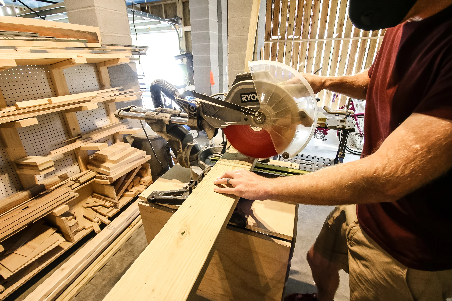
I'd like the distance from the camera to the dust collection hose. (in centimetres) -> Its depth is about 117.5 cm.
